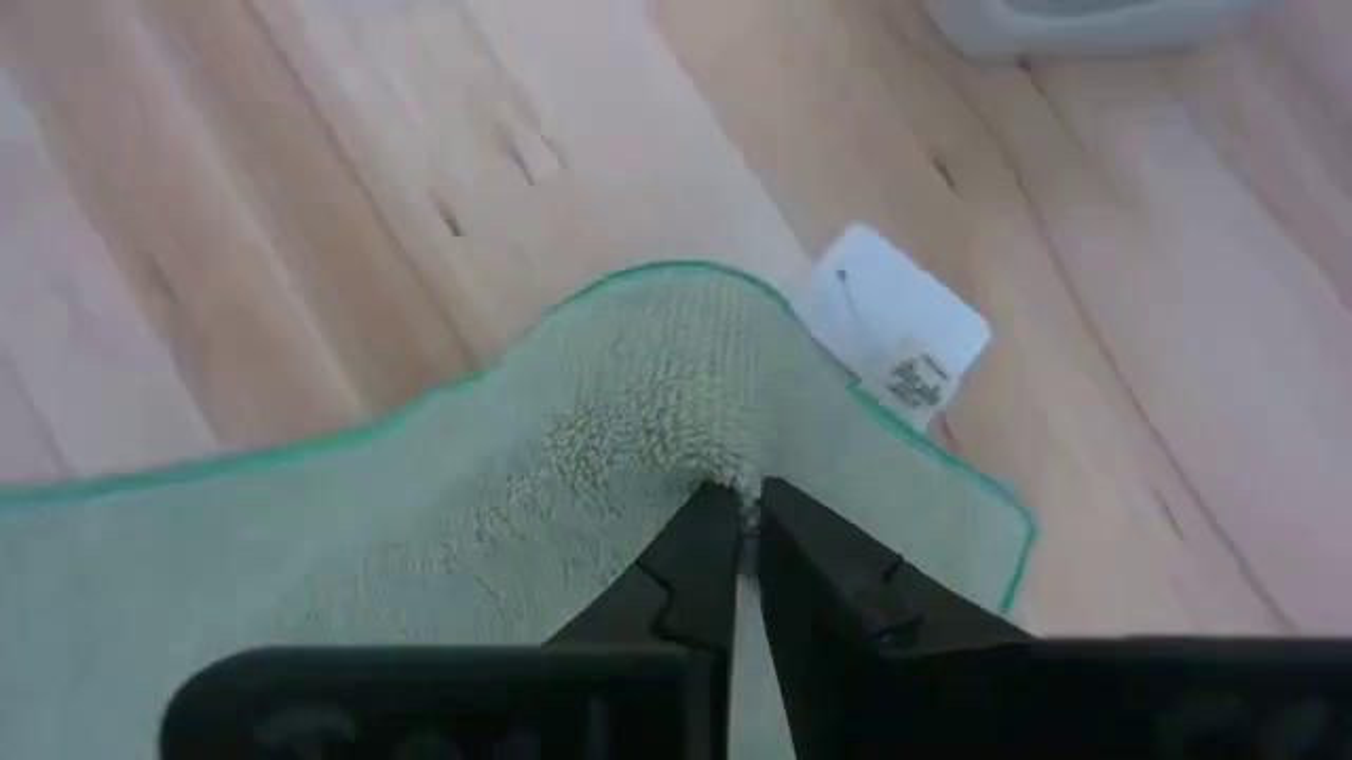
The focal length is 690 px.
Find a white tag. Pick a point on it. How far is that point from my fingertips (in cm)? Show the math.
Where the fingertips would meet: pixel (743, 500), depth ≈ 10.9 cm
White tag: pixel (896, 328), depth ≈ 18.9 cm
Ahead = object depth - fingertip depth = 18.9 - 10.9 = 8.0 cm
Right of the fingertips ≈ 5.0 cm
Down from the fingertips ≈ -3.4 cm
Total distance = √(ahead² + right² + down²) = √(8.0² + 5.0² + (-3.4)²) = 10.0 cm
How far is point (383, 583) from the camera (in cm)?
17.7
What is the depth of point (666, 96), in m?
0.20
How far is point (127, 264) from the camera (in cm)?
20.6
